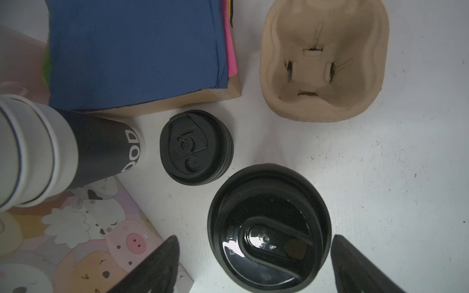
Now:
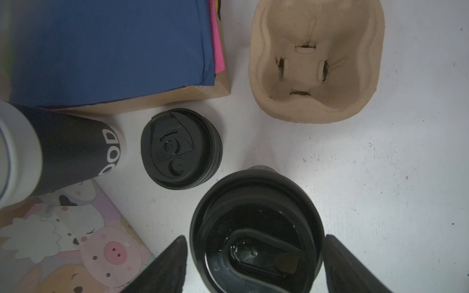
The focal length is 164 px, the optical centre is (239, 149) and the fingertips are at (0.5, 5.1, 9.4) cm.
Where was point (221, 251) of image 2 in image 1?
[236, 236]
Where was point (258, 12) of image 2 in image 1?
[268, 20]
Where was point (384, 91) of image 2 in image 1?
[390, 90]
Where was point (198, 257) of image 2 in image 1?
[215, 243]
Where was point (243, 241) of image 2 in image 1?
[256, 228]
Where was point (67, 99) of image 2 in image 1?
[97, 102]
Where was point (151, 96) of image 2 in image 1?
[170, 99]
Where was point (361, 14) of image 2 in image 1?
[366, 18]
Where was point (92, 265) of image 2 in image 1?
[116, 253]
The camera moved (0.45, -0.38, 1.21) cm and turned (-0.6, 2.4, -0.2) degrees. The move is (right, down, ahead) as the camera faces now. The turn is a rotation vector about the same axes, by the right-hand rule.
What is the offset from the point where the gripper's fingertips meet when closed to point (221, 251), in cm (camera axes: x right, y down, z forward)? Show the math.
Same point in image 1: (236, 236)
Lens distortion: small
Corrected for the turn = (236, 236) rotated by (0.6, -2.4, 0.2) degrees = (229, 234)
Parallax in y = 234 - 251 = -17 px
Pixels from centre = 234 - 149 = 85 px
Depth = (focal length * move down - pixels from centre * move ahead) / parallax = (164 * (-0.38) - 85 * 1.21) / (-17) = (-62.32 - 102.85) / (-17) = -165.17 / (-17) = 9.7 cm
Right of the camera: about -1.1 cm
Down from the camera: about 5.6 cm
From the fingertips = (right, down, depth) - fingertips = (-1.1, 5.6, 9.7) - (0.5, 5.1, 9.4) = (-1.6, 0.5, 0.3) cm
Is that point where the fingertips would close? yes
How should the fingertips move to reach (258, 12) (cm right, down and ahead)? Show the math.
Same point in image 1: (268, 20)
Lens distortion: small
Corrected for the turn = (268, 20) rotated by (0.6, -2.4, 0.2) degrees = (262, 18)
Parallax in y = 18 - 12 = 6 px, too small to triangulate
Estimated depth: about 13.0 cm
Right of the camera: about 1.5 cm
Down from the camera: about -10.1 cm
From the fingertips = (right, down, depth) - fingertips = (1.5, -10.1, 13.0) - (0.5, 5.1, 9.4) = (1.0, -15.2, 3.6) cm
Is that point where the fingertips would close? no
